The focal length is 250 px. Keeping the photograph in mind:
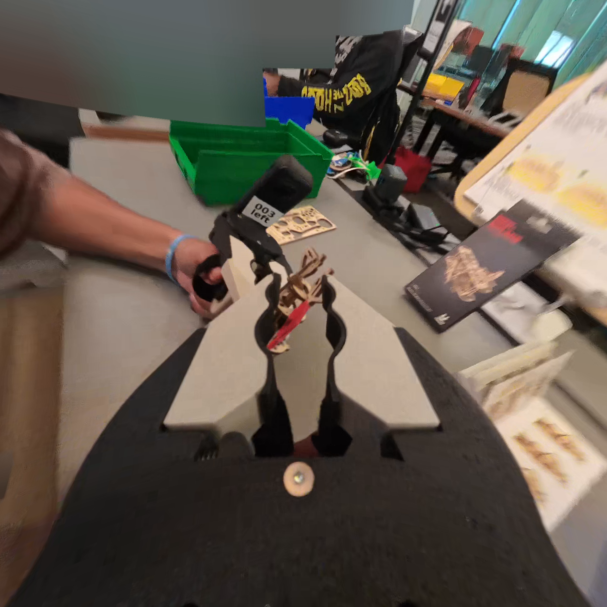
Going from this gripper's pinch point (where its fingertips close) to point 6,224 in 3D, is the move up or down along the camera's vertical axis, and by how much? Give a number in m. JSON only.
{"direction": "up", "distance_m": 0.077}

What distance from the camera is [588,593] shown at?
0.753 ft

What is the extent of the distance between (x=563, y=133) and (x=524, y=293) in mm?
282

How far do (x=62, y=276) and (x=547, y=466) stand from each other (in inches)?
25.43

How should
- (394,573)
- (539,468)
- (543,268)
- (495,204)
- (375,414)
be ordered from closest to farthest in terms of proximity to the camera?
(394,573) → (375,414) → (539,468) → (543,268) → (495,204)

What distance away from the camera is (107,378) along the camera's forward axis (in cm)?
25.6

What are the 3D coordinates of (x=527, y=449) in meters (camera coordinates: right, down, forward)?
(0.269, 0.175, 0.305)

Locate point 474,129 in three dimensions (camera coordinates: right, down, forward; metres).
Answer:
(1.423, -1.450, 2.121)

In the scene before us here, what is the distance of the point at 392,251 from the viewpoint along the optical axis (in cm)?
53.2

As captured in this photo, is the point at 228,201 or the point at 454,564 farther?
the point at 228,201

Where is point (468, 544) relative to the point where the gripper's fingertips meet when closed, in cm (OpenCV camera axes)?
(2.8, 5.4, -11.1)

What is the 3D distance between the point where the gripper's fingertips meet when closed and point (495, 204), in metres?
0.435

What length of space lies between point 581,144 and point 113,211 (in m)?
0.648

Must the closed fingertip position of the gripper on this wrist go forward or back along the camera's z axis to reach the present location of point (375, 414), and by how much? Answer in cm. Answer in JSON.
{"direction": "back", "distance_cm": 8.7}

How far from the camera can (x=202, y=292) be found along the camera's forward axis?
245 millimetres

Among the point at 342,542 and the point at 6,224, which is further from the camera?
the point at 6,224

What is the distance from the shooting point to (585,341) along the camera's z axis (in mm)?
471

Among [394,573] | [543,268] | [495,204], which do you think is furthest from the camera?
[495,204]

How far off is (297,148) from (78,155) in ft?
1.525

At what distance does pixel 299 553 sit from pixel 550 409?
47.6 centimetres

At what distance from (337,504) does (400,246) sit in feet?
1.868

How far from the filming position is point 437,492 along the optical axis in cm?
4.7

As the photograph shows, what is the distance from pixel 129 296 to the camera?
12.78 inches

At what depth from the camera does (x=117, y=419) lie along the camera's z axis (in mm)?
64

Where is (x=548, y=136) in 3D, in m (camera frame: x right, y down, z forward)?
(0.372, -0.255, 0.387)

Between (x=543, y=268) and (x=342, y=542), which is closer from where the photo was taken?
(x=342, y=542)

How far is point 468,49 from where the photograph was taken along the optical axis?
185.18 inches
